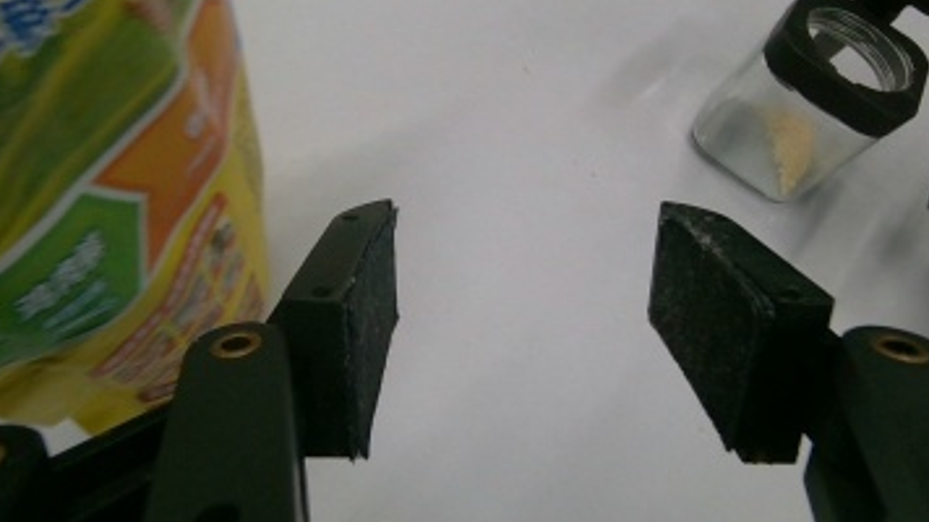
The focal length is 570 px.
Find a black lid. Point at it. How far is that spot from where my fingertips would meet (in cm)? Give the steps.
Where the fingertips would meet: pixel (520, 247), depth ≈ 11.2 cm
Black lid: pixel (870, 110), depth ≈ 25.7 cm
Forward = object depth - fingertip depth = 25.7 - 11.2 = 14.5 cm
Right of the fingertips ≈ 17.4 cm
Down from the fingertips ≈ -6.0 cm
Distance = √(forward² + right² + down²) = √(14.5² + 17.4² + (-6.0)²) = 23.4 cm
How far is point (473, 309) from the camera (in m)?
0.249
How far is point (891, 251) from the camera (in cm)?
33.5
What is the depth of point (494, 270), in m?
0.260
